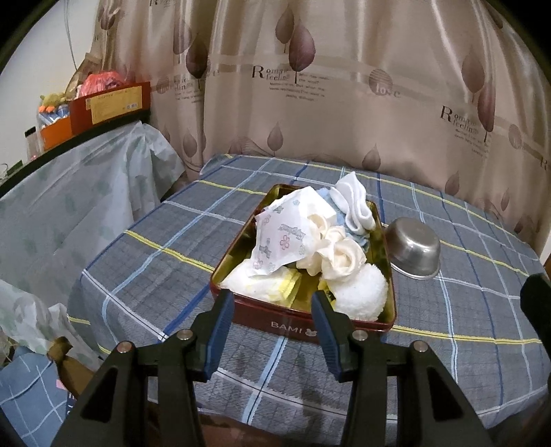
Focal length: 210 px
Please determine whether the surface at (219,126) is closer to the camera than the red rectangular tin at pixel (303,318).
Answer: No
Report the depth difference of the surface at (243,62) with respect to the surface at (381,73). (in cm)
Answer: 10.2cm
how far behind the surface at (222,326), depth-wise, is the surface at (257,403)? (in cm)
Answer: 4.7cm
What's the depth of the surface at (361,96) in this frame? (in cm)
Answer: 40.8cm
